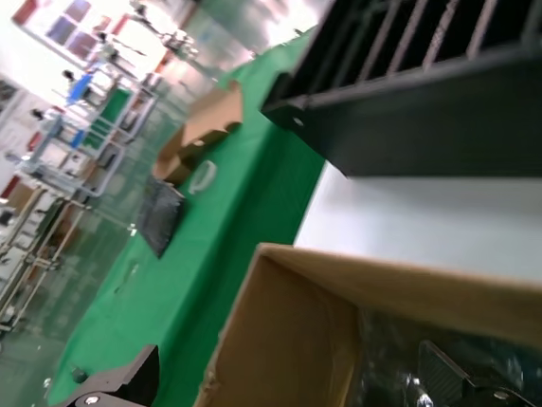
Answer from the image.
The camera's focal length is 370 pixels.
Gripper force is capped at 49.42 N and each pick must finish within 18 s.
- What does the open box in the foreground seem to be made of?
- It seems to be made of brown cardboard.
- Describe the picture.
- A tilted view of a workspace shows an open box in front, a black slotted object on a white surface, a green-covered area with a few items on it, and blurry equipment on a shiny floor behind.
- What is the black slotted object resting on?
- It is resting on a white surface.
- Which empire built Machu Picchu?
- The Inca Empire
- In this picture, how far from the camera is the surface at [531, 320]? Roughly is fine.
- around 18 cm
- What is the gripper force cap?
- The gripper force is capped at 49.42 N.
